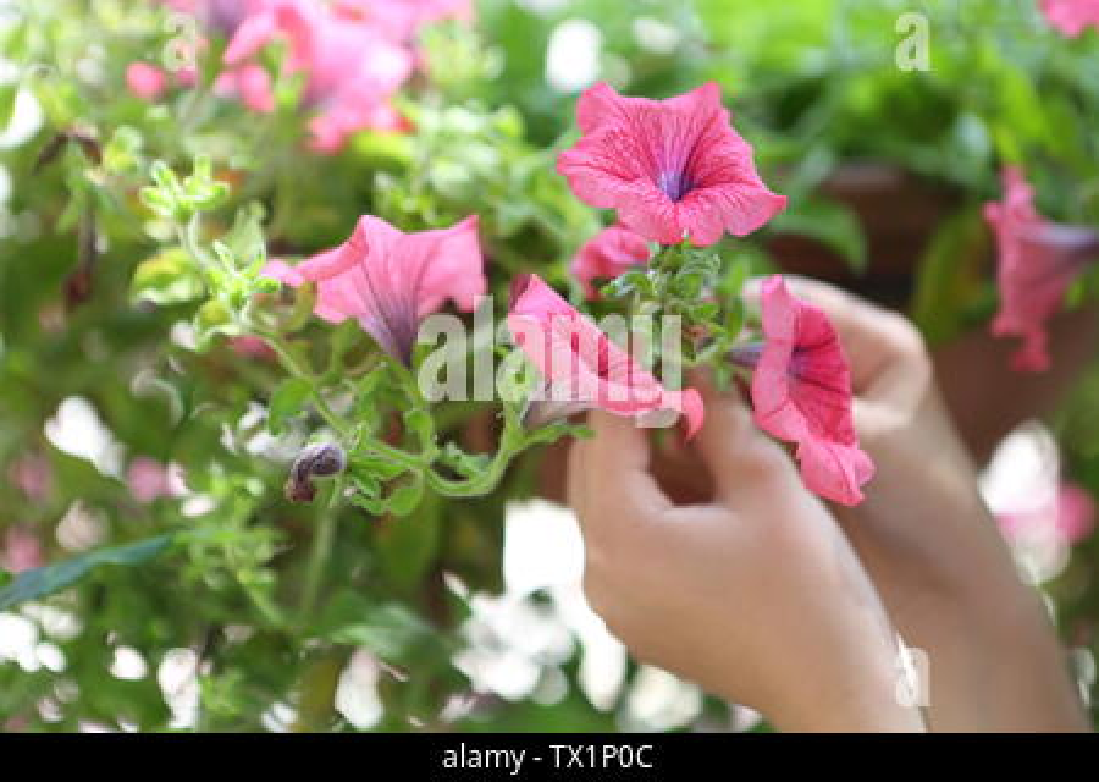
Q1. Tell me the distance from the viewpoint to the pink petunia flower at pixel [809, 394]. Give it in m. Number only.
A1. 0.615

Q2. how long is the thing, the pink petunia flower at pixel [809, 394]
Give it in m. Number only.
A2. 0.065

